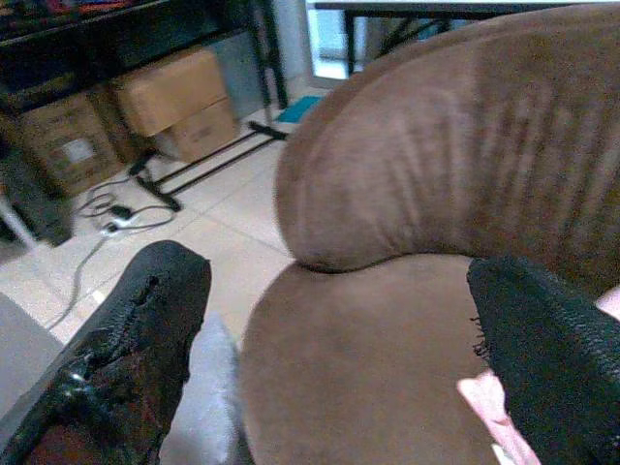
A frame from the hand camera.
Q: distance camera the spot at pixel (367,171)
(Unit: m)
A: 0.607 meters
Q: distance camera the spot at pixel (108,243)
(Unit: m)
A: 1.458 meters
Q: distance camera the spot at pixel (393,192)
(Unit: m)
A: 0.628 meters
